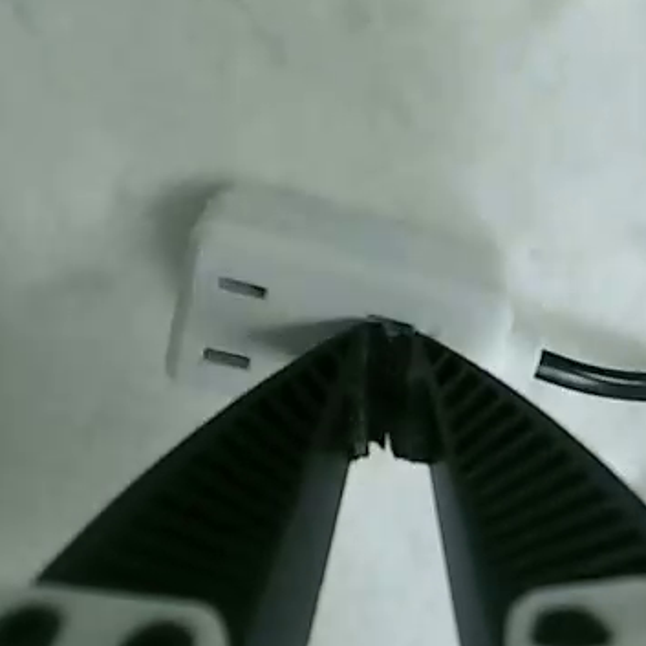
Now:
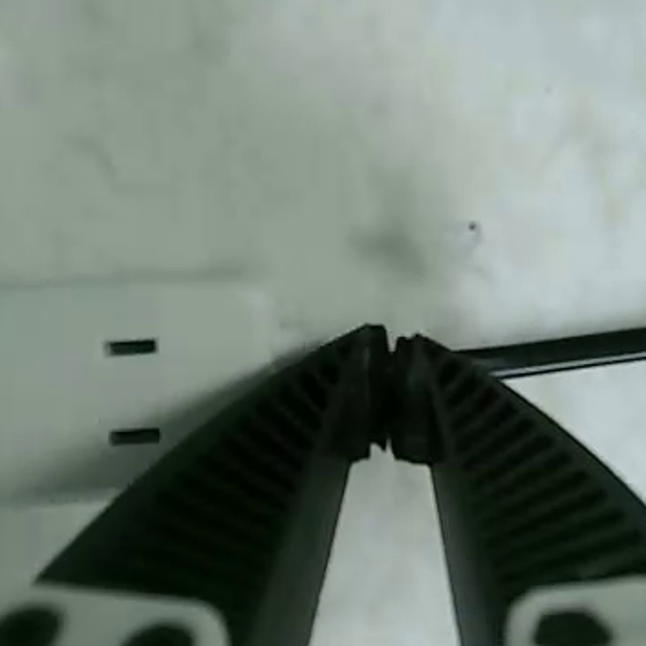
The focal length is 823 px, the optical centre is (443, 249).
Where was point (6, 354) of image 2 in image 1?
[282, 293]
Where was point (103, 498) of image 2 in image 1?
hidden
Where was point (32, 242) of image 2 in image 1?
[318, 198]
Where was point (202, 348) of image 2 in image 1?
[454, 317]
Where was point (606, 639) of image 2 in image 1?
on the gripper
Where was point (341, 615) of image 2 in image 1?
hidden
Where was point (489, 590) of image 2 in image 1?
on the gripper
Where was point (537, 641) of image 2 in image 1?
on the gripper
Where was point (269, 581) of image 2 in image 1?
on the gripper
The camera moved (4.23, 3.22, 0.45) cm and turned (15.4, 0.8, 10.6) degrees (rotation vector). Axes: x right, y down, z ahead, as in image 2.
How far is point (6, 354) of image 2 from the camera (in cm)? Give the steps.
In image 1: (282, 293)
Lens distortion: small
Without the rotation = (282, 293) rotated by (-15.4, -0.8, -10.6) degrees = (293, 556)
Parallax in x = 293 − 6 = 287 px
Pixels from centre = 293 − 443 = -150 px
Depth = (focal length × move right − pixels from centre × move ahead) / parallax = (823 × 4.23 − (-150) × 0.45) / 287 = (3481.29 − (-67.5)) / 287 = 3548.79 / 287 = 12.4 cm
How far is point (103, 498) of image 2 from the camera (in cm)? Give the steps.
In image 1: hidden, so can't triangulate
Depth by eye ≈ 12.6 cm
